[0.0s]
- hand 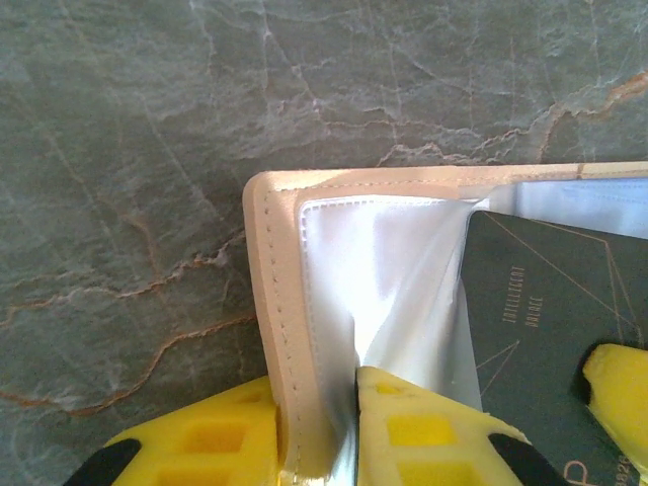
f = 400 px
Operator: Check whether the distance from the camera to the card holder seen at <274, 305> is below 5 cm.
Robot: No
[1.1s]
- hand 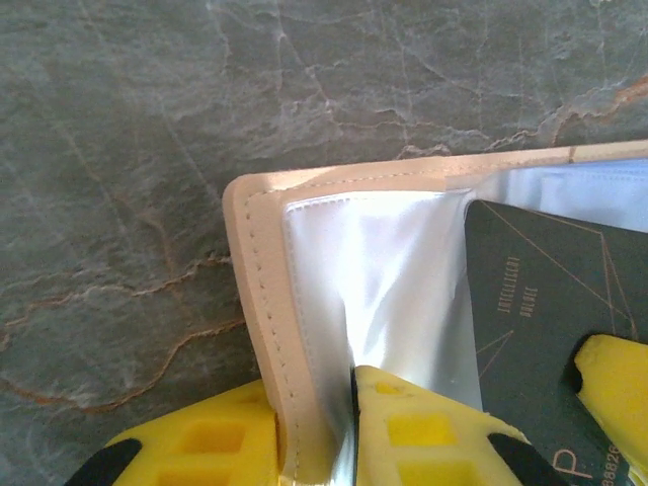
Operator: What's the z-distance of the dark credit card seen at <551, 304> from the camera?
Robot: ~10.3 cm
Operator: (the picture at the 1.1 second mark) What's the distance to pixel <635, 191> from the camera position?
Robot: ~12.4 cm
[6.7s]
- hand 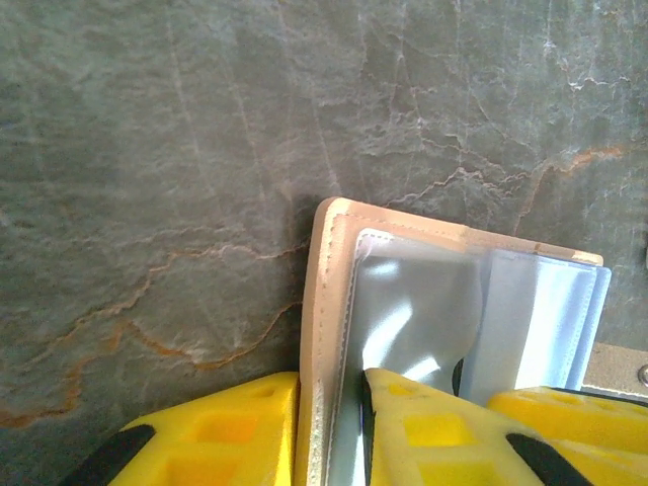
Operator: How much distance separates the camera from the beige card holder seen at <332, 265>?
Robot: ~8.9 cm
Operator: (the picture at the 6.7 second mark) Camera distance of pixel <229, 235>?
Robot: ~7.9 cm
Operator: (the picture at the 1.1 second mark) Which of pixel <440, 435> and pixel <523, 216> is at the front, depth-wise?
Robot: Pixel <440, 435>
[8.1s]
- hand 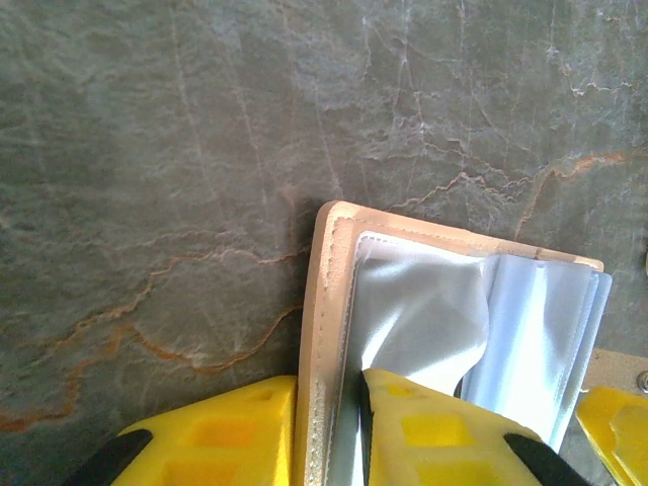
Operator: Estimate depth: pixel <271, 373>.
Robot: ~9.0 cm
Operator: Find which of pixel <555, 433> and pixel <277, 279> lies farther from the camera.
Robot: Pixel <555, 433>
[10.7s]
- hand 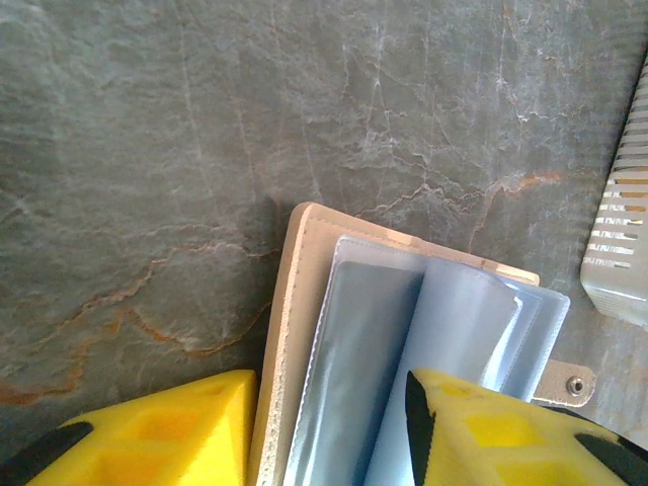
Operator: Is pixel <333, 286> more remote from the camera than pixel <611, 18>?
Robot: No
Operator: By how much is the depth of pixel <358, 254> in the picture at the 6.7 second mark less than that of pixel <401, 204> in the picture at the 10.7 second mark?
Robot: 3.2 cm
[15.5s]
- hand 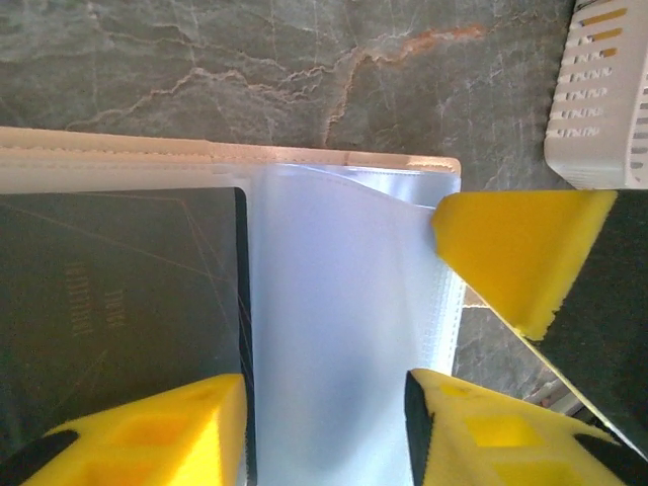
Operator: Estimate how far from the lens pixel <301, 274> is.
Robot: ~10.3 cm
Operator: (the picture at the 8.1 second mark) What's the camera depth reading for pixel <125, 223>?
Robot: ~6.7 cm
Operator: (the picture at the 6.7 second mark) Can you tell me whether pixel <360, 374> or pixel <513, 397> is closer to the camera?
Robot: Pixel <360, 374>
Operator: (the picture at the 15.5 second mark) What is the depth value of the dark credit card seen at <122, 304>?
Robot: ~8.9 cm
